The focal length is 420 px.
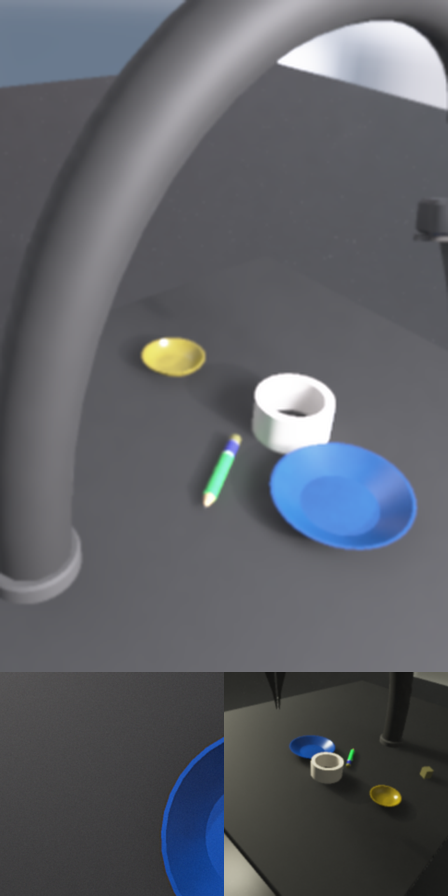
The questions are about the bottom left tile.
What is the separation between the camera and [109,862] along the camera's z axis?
12.08 inches

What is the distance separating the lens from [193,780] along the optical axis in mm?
291

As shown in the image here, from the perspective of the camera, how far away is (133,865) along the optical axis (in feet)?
1.006

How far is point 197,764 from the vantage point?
28.9 centimetres
